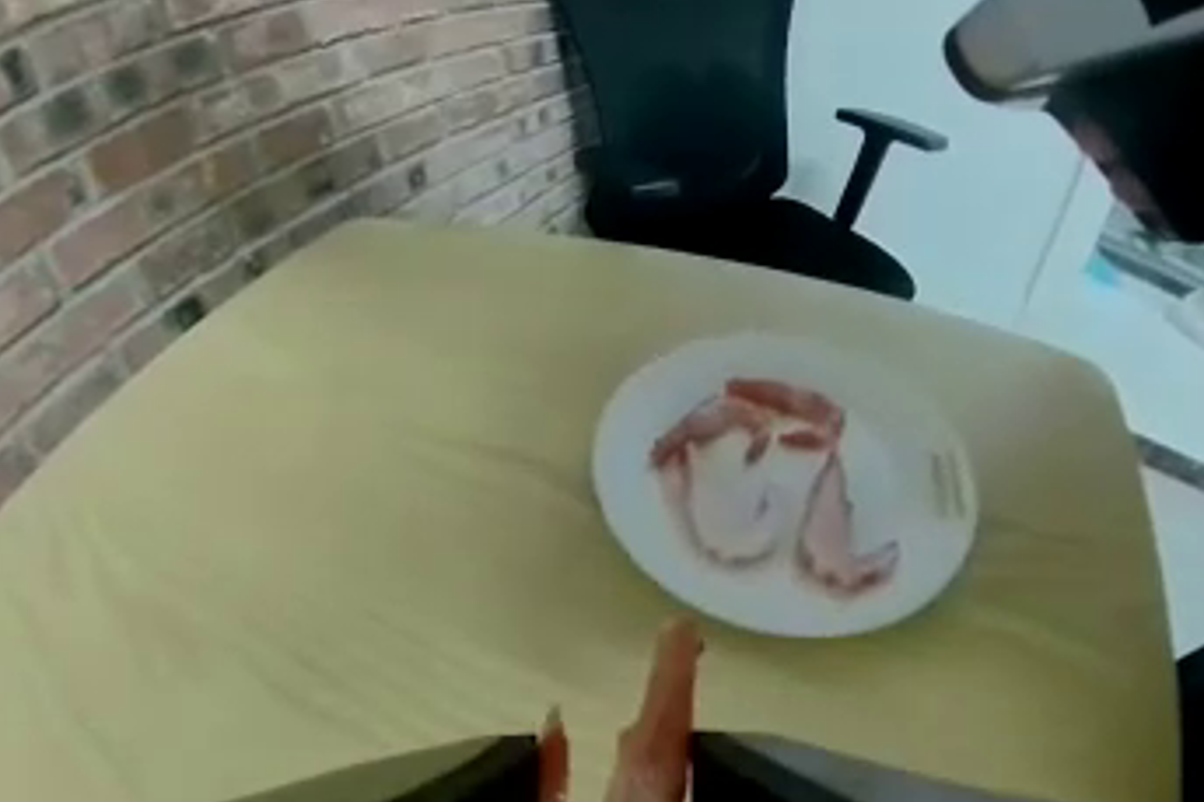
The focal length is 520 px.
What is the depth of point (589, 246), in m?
0.352
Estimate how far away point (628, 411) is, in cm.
22.3
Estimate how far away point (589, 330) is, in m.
0.285
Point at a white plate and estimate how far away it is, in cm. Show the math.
Position in the image: (901, 446)
Opposite edges: (599, 425), (967, 548)
Apparent span = √((967 - 599)² + (548 - 425)²) = 388 px
Real span ≈ 15.1 cm
Distance = focal length · real span / apparent span = 520 · 15.1 / 388 = 20.2 cm
